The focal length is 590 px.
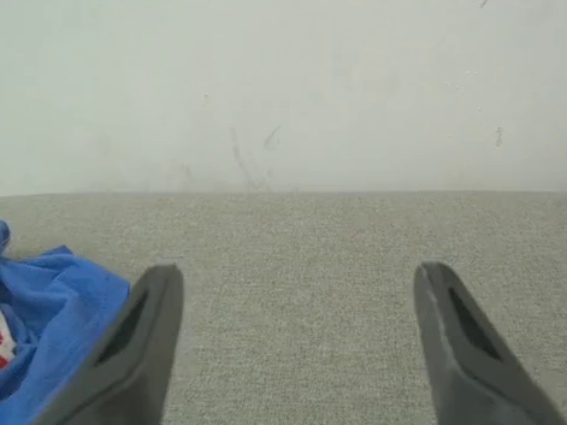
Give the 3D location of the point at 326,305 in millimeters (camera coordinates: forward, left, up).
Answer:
(337, -24, -52)

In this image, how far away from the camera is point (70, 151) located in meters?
0.645

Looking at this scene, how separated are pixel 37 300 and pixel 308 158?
1.107ft

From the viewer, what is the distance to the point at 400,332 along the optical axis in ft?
1.018

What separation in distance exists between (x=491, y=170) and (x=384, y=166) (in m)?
0.107

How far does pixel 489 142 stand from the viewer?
0.573 m

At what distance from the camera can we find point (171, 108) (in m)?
0.603

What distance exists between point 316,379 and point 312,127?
34.7 centimetres

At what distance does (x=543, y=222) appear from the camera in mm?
402

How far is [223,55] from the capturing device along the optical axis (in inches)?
22.26

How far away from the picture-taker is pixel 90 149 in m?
0.640

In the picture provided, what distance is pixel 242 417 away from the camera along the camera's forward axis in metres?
0.272

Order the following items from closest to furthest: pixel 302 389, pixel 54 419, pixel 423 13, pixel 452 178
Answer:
pixel 54 419 → pixel 302 389 → pixel 423 13 → pixel 452 178

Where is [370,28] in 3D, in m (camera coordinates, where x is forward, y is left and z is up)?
(0.532, -0.078, 0.167)

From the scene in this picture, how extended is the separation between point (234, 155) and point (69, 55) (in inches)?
7.32

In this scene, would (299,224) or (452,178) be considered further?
(452,178)

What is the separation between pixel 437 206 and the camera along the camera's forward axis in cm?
43.5

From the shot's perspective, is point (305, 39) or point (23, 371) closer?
point (23, 371)

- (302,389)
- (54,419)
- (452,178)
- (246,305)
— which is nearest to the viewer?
(54,419)

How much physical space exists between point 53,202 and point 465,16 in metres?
0.388

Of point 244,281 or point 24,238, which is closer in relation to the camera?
point 244,281

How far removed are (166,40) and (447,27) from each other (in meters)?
0.260

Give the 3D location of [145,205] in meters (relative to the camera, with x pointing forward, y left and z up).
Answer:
(0.481, 0.110, 0.006)
